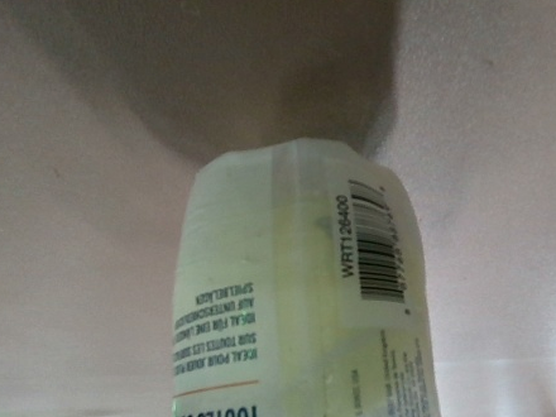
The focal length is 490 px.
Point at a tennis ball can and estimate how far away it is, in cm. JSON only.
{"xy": [302, 380], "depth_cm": 10.8}
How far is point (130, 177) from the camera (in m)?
0.17
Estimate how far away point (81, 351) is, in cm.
37.4
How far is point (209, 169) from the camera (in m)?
0.13
